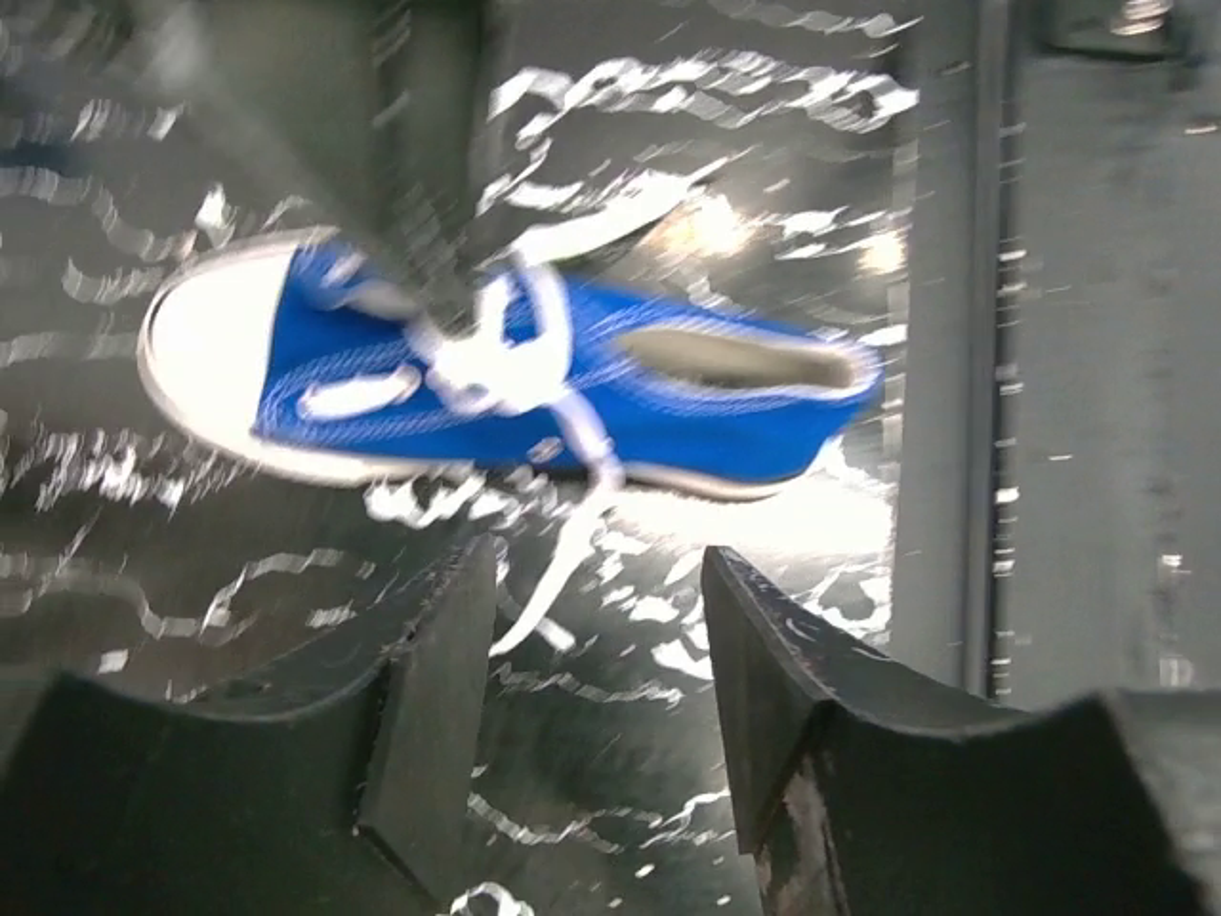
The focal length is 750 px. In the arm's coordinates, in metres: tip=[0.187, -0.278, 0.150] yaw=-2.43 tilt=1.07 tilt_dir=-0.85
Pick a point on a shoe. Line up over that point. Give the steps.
Shoe: at (600, 380)
Going straight down, the gripper lands at: (612, 588)
Error right in the image ~ -0.004 m
Error up in the image ~ 0.061 m
Image right, in the arm's axes = (cos(yaw), sin(yaw)) = (cos(-2.43), sin(-2.43)) = (-0.757, -0.653)
Image up, in the arm's axes = (-sin(yaw), cos(yaw)) = (0.653, -0.757)
Move = error right * image right + error up * image up = -0.004 * (-0.757, -0.653) + 0.061 * (0.653, -0.757) = (0.043, -0.044) m
Target = tip + move = (0.187, -0.278) + (0.043, -0.044) = (0.230, -0.322) m
Length of the move = sqrt(0.043**2 + (-0.044)**2) = 0.062 m
Lined up already (within 0.02 m)? 0.062 >= 0.02, so no
